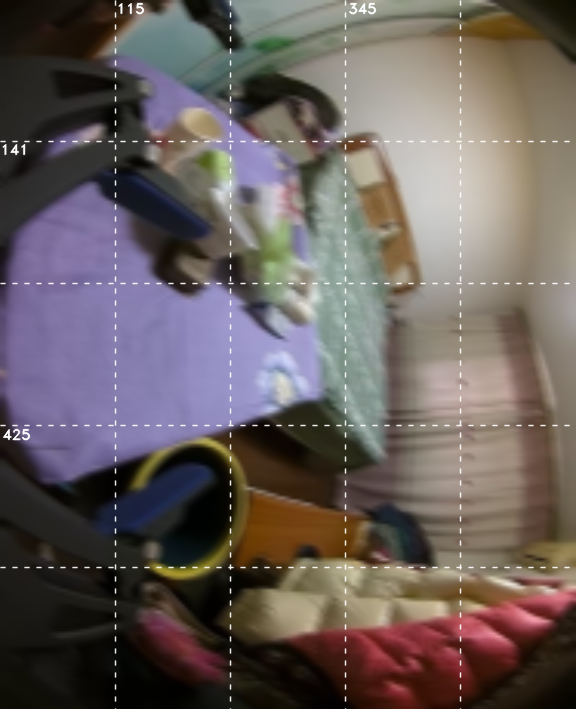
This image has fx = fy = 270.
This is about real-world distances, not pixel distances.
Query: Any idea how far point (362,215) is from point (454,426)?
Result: I get 2415mm.
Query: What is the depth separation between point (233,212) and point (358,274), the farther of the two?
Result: Roughly 1724mm.
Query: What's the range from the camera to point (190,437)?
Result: It's roughly 300mm from the lens.
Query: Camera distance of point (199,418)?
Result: That's 320mm.
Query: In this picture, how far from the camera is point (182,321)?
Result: 317mm.
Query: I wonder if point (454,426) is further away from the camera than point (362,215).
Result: yep
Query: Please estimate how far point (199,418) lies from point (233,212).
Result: 278mm or so.
